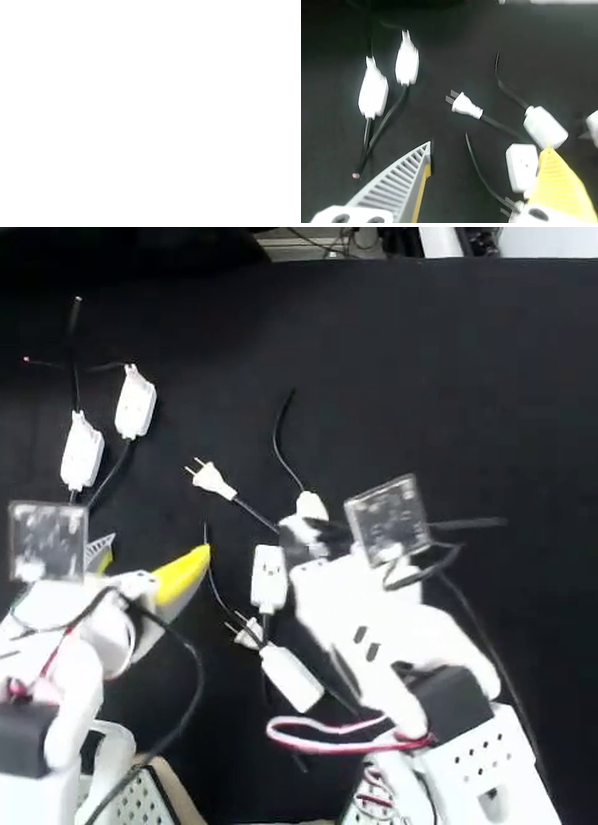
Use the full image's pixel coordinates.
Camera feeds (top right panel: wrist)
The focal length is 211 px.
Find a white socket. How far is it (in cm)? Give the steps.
Pixel: (521, 166)
Edges: (520, 143), (526, 189)
Apparent size = sqrt((526 - 520)^2 + (189 - 143)^2) = 46 px
Actual size: about 4.8 cm
Depth = focal length * actual size / apparent size = 211 * 4.8 / 46 = 22.0 cm
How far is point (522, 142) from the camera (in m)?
0.258
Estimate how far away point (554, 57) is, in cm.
34.1
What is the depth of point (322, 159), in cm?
23.4
